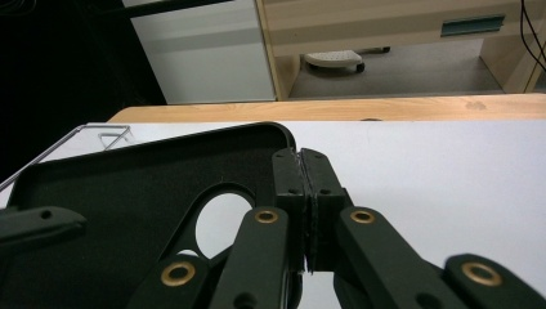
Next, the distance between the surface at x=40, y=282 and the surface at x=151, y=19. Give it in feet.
5.5
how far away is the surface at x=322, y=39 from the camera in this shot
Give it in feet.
4.6
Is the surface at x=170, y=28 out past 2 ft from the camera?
Yes
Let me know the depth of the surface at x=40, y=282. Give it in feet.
0.4
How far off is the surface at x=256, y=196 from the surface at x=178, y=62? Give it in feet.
5.6
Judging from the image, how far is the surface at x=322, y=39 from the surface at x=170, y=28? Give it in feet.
2.7
